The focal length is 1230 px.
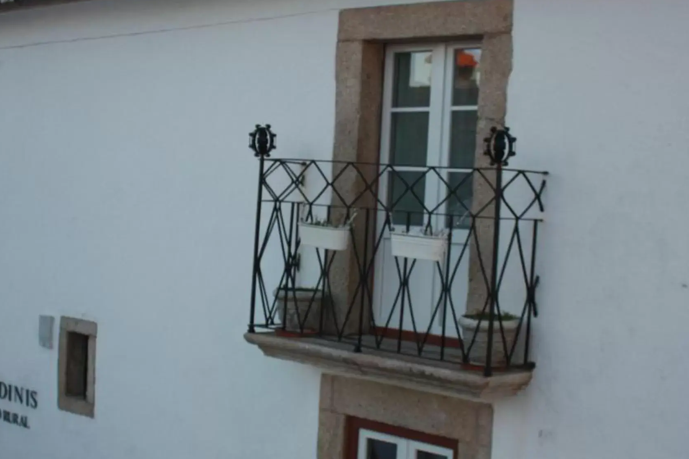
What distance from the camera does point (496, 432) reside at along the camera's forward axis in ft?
19.4

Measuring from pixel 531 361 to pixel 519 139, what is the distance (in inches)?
41.4

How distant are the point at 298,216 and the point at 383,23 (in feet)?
3.86

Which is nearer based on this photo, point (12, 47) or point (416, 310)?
point (416, 310)

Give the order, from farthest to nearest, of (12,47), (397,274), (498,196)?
(12,47)
(397,274)
(498,196)

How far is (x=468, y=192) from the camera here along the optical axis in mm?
6247

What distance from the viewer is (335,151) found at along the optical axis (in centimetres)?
664

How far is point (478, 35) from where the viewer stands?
6.14m

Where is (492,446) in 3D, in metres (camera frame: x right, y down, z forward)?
(0.72, 1.04, 5.92)

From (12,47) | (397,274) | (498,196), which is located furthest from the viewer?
(12,47)

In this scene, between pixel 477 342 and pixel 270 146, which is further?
pixel 270 146

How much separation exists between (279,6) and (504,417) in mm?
2688

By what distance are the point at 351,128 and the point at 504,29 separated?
104 centimetres

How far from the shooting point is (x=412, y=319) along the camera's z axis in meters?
6.23

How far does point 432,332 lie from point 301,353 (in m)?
0.70

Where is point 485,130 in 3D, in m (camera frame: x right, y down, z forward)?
(0.69, -0.48, 6.03)

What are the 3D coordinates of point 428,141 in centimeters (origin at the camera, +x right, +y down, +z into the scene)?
(44, -45, 639)

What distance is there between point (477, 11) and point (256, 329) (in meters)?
2.25

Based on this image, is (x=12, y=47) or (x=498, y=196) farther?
(x=12, y=47)

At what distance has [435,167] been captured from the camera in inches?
240

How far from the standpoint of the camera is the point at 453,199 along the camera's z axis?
630 cm

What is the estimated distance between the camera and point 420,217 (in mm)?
6488

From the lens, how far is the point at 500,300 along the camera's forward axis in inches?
234
